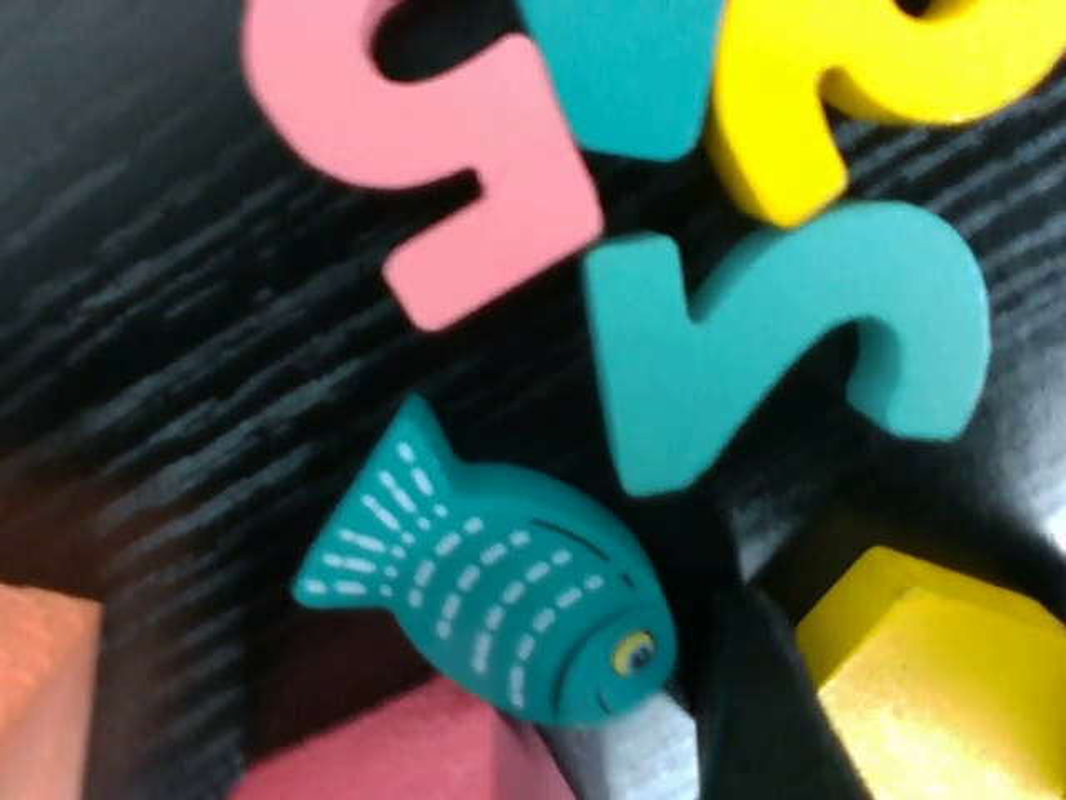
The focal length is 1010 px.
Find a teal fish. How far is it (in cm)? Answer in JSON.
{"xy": [502, 590], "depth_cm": 10.4}
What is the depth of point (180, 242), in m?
0.106
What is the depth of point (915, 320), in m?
0.101
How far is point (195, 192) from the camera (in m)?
0.105
